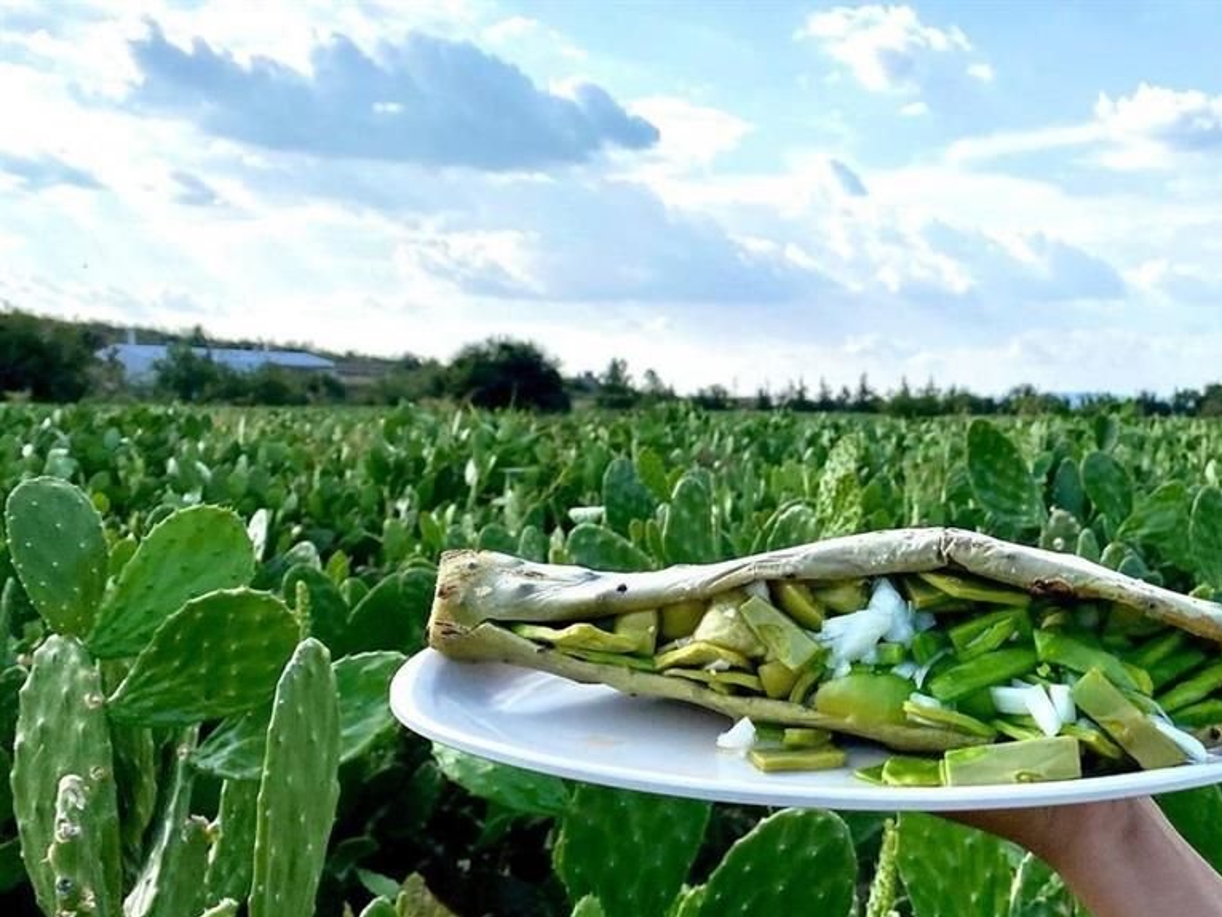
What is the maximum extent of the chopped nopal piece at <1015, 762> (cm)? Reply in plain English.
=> 3.6 cm end to end.
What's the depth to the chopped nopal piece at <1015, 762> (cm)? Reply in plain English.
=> 59.5 cm or so.
